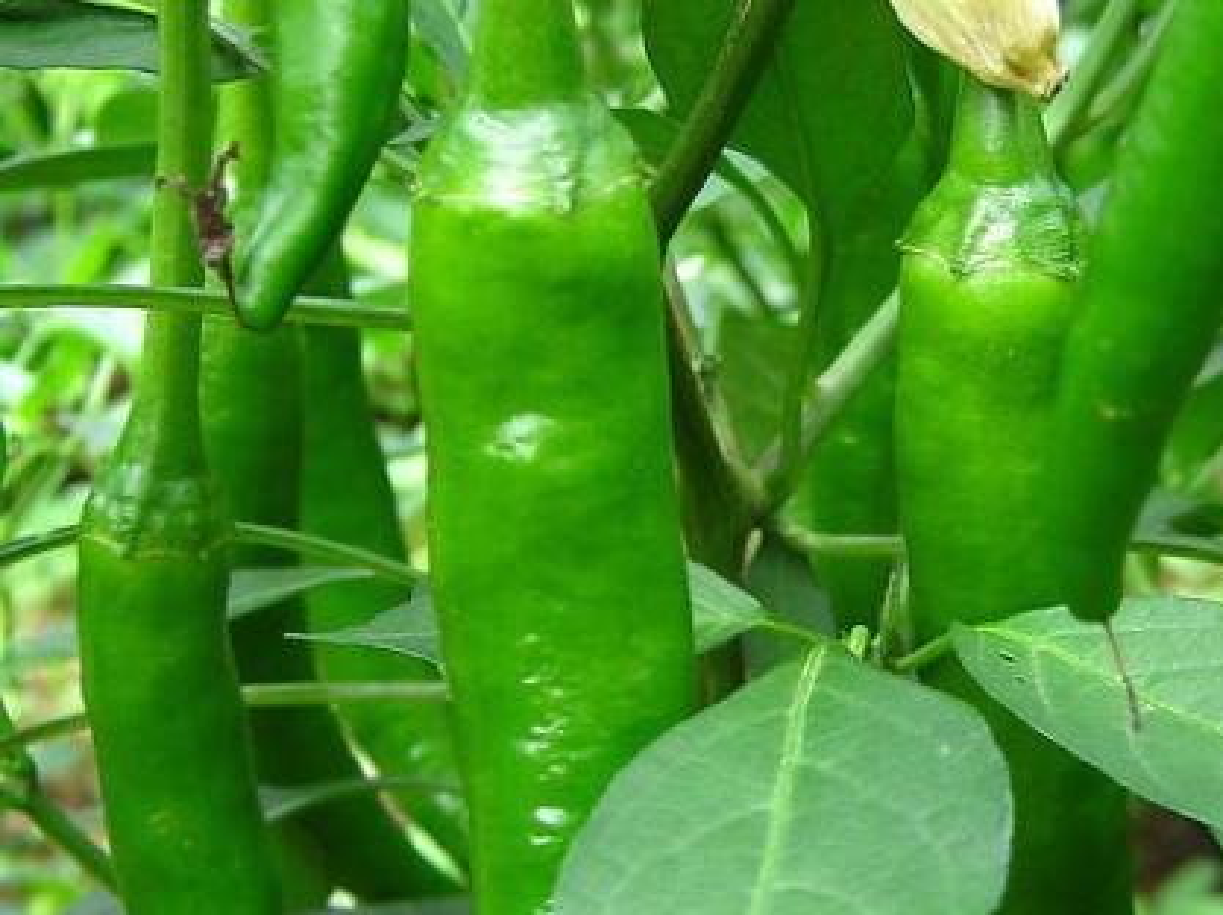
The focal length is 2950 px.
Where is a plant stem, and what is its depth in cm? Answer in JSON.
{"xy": [341, 693], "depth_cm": 26.0}
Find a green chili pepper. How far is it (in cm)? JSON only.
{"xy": [373, 529], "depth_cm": 29.2}
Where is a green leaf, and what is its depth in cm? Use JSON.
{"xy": [426, 640], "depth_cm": 21.4}
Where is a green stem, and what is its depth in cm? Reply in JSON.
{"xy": [802, 368], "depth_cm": 24.3}
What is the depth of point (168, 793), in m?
0.23
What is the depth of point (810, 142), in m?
0.24
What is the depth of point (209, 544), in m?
0.23
